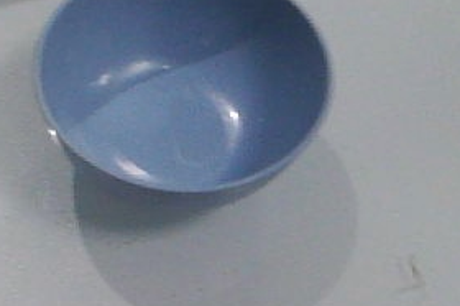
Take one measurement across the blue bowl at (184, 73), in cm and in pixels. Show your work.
Actual size ≈ 13.0 cm
Edge pixels: (38, 76), (327, 76)
Size in pixels = 327 - 38 = 289 px
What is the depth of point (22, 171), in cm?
40.0
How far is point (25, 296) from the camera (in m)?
0.365
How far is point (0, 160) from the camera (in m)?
0.403
